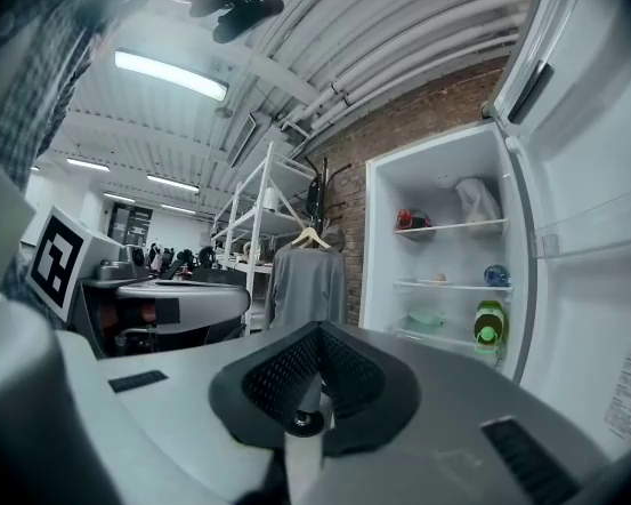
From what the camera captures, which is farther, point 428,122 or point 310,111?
point 310,111

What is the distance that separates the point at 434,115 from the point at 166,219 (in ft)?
19.49

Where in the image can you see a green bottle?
(488, 325)

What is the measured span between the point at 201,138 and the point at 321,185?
9.261 feet

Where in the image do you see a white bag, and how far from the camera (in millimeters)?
(476,200), 477 millimeters

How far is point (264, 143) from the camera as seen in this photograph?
202.8cm

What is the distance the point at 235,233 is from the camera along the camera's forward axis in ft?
6.57

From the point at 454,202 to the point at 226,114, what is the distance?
2.17 meters

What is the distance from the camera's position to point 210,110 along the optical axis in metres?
1.68

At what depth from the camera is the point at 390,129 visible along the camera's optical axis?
114.3 cm

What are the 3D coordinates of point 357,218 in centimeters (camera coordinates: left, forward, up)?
(-34.7, 136.2, 27.5)

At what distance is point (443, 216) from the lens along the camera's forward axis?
718 millimetres

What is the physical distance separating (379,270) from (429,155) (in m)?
0.43

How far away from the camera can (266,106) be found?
171.0cm

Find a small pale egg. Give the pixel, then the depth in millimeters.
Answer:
[438, 277], 530 millimeters

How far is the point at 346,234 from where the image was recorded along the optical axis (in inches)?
56.85

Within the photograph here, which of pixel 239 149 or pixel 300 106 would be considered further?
pixel 239 149

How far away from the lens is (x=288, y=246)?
1025 millimetres

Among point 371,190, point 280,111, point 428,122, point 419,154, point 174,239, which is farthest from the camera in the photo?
point 174,239

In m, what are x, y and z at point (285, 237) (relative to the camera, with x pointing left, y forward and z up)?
(0.371, 2.110, 0.191)
